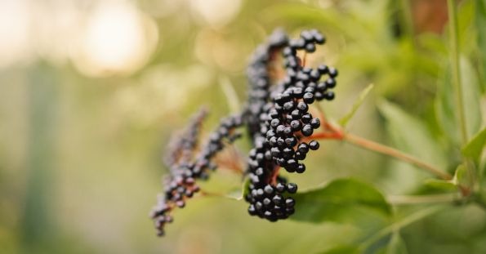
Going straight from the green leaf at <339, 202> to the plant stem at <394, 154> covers 41 millimeters.
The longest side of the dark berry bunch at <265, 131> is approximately 135 millimeters.
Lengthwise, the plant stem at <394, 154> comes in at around 66 millimeters.
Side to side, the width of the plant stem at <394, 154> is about 4 millimeters.
